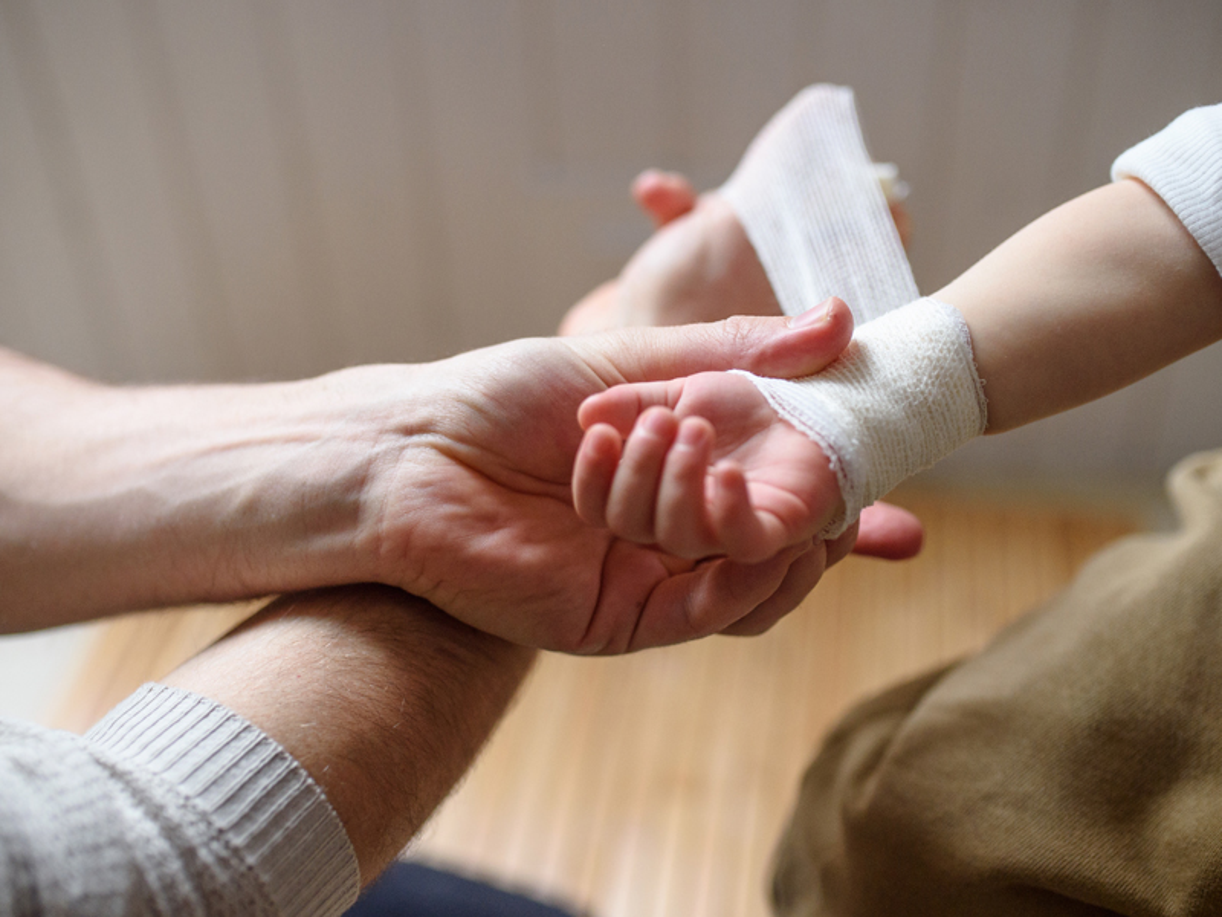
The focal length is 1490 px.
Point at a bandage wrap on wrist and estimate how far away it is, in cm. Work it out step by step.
Location: (872, 275)
Endpoints: (790, 104), (909, 474)
Apparent size = √((909 - 790)² + (474 - 104)²) = 389 px
True size ≈ 10.5 cm
Depth = focal length × true size / apparent size = 1490 × 10.5 / 389 = 40.2 cm
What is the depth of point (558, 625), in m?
0.371
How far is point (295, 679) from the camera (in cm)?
35.8
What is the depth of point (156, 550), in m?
0.401
